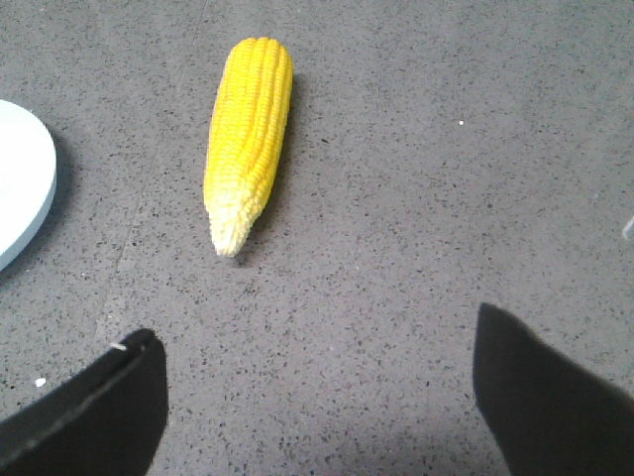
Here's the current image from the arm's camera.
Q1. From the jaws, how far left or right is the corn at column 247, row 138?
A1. left 0.046 m

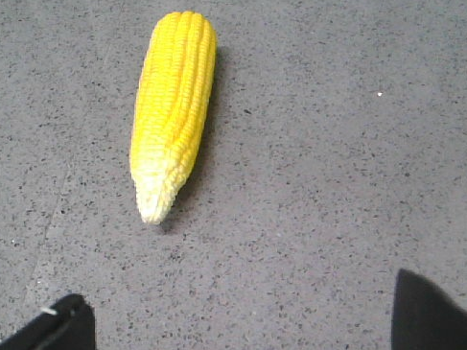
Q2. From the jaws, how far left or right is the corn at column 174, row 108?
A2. left 0.046 m

